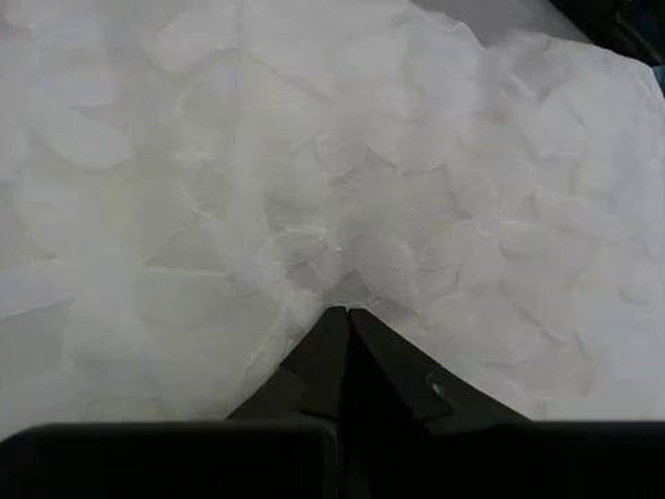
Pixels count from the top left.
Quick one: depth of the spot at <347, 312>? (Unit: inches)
4.1 in
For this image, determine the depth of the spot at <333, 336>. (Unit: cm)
8.9 cm
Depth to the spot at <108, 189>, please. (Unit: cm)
11.3 cm
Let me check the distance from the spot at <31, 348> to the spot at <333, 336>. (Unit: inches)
2.6 in
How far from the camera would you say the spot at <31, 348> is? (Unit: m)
0.094 m
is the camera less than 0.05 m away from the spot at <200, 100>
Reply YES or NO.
NO
